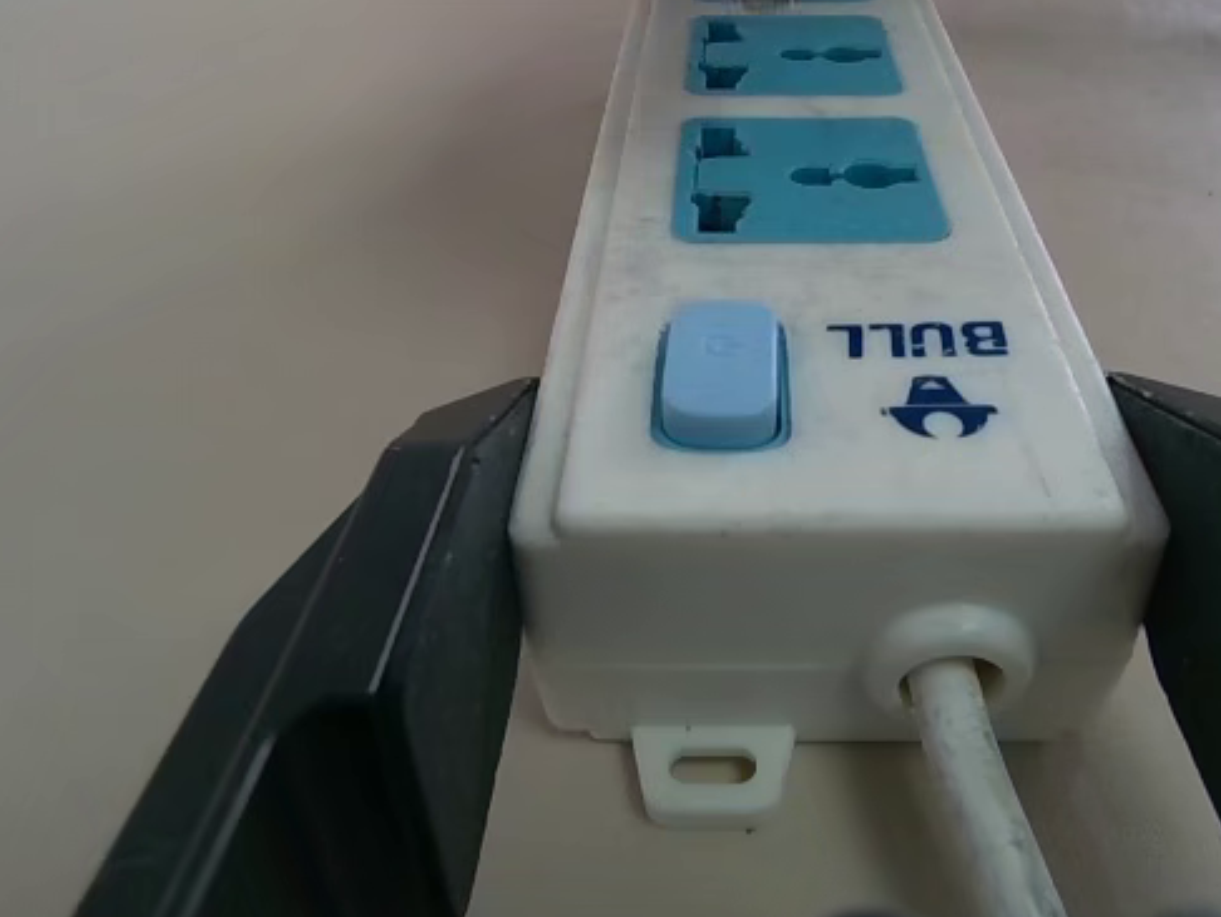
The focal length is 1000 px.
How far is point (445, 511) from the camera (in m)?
0.074
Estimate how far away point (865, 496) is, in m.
0.083
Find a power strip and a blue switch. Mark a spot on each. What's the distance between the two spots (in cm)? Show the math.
Power strip: pixel (830, 461), depth ≈ 8.6 cm
Blue switch: pixel (717, 393), depth ≈ 8.9 cm
Difference across the image ≈ 1.1 cm
Depth difference = 8.9 - 8.6 = 0.3 cm
Straight-line distance = √(difference across the image² + depth difference²) = √(1.1² + 0.3²) = 1.1 cm
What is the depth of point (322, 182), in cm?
19.8
